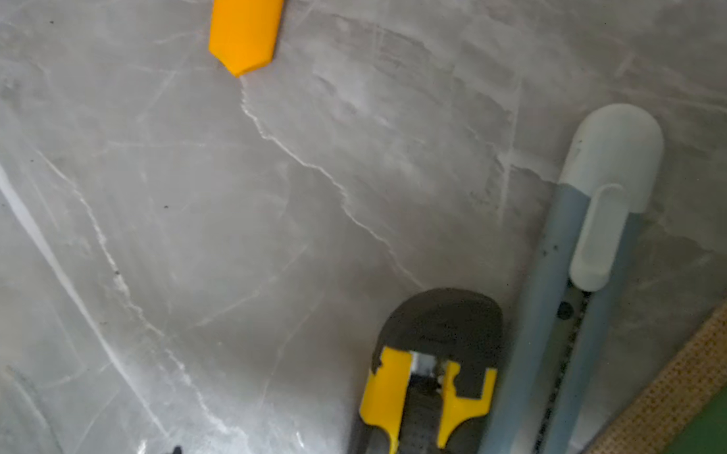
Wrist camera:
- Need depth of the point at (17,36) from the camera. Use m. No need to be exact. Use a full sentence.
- The point at (17,36) sits 0.15 m from the camera.
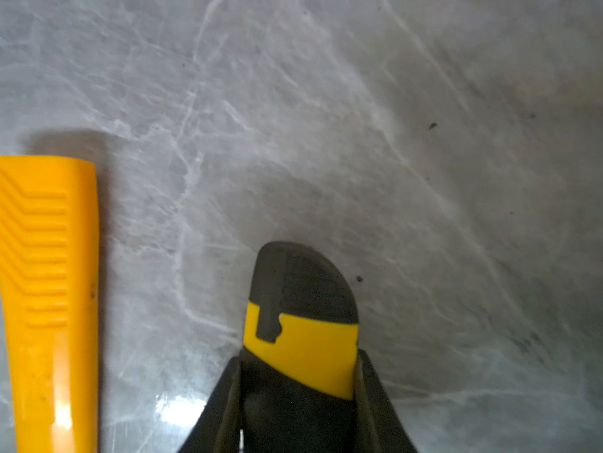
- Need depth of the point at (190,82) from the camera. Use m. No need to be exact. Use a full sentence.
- The point at (190,82) sits 0.10 m from the camera.
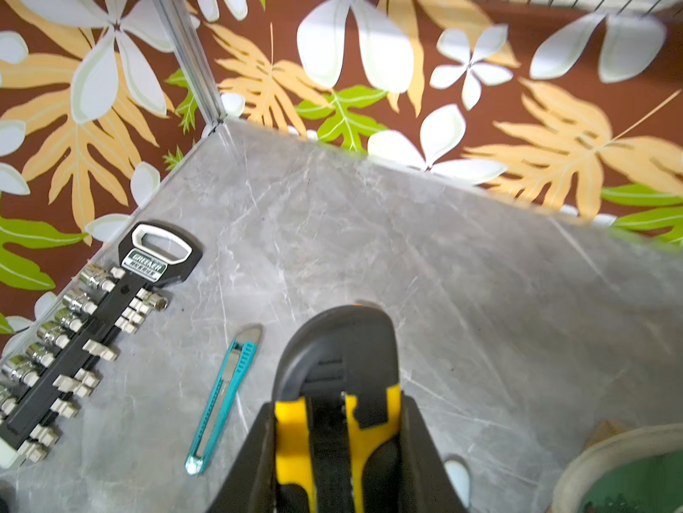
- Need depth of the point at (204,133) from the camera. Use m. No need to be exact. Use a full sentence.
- The point at (204,133) sits 0.63 m from the camera.
